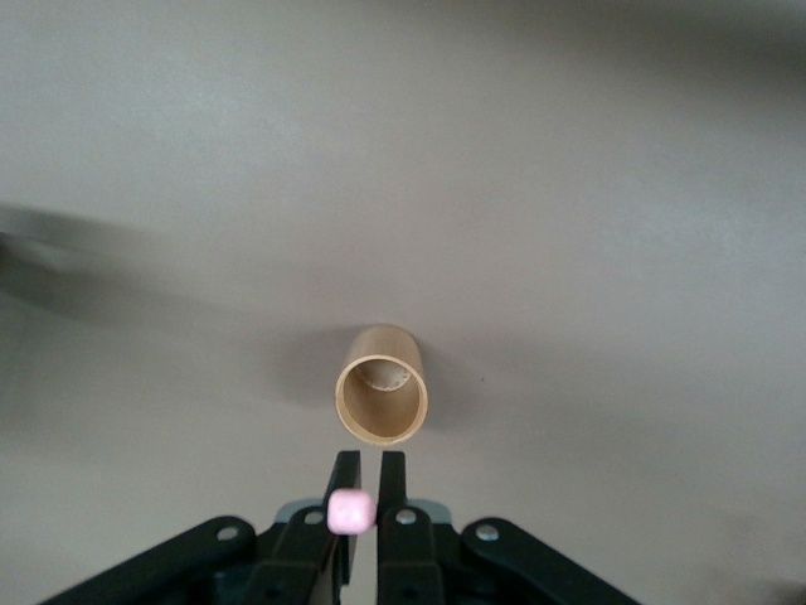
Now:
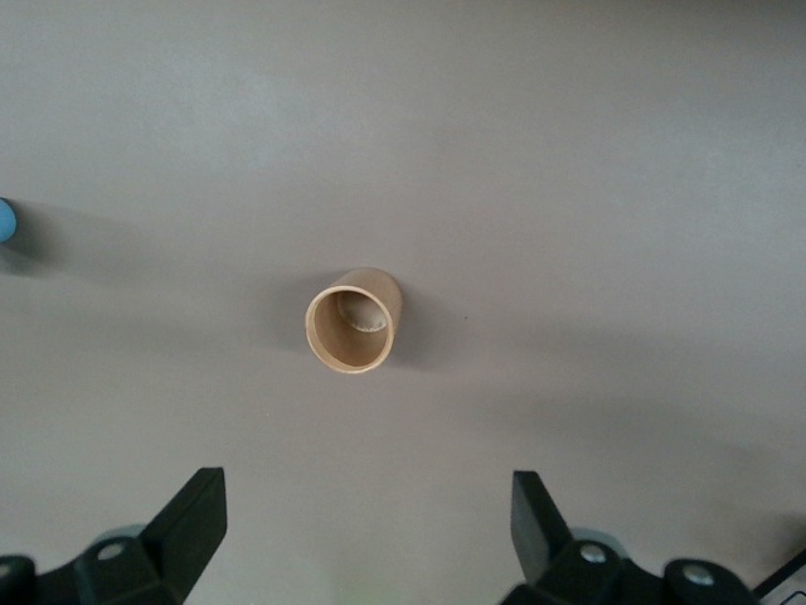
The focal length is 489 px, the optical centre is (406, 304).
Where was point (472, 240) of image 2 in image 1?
[495, 303]
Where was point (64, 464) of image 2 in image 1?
[27, 520]
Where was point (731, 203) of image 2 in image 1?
[743, 282]
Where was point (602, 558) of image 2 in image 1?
on the gripper
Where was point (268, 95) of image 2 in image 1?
[296, 141]
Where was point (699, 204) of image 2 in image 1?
[714, 282]
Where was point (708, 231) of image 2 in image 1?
[720, 307]
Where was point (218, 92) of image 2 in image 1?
[242, 134]
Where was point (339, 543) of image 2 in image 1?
out of view
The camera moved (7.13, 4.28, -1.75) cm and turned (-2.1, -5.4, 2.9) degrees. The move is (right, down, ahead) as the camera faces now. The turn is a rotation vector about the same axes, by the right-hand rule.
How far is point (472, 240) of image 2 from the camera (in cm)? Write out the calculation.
Match in image 1: (495, 303)
Lens distortion: small
Corrected for the turn = (495, 303) rotated by (2.1, 5.4, -2.9) degrees = (543, 279)
Disparity in x = 543 - 472 = 71 px
Pixels from centre = 543 - 406 = 137 px
Depth = (focal length * move right - pixels from centre * move ahead) / disparity = (489 * 7.13 - 137 * (-1.75)) / 71 = (3486.57 - (-239.75)) / 71 = 3726.32 / 71 = 52.5 cm
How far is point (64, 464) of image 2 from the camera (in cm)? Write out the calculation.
Match in image 1: (27, 520)
Lens distortion: small
Corrected for the turn = (27, 520) rotated by (2.1, 5.4, -2.9) degrees = (111, 502)
Disparity in x = 111 - 64 = 47 px
Pixels from centre = 111 - 406 = -295 px
Depth = (focal length * move right - pixels from centre * move ahead) / disparity = (489 * 7.13 - (-295) * (-1.75)) / 47 = (3486.57 - 516.25) / 47 = 2970.32 / 47 = 63.2 cm
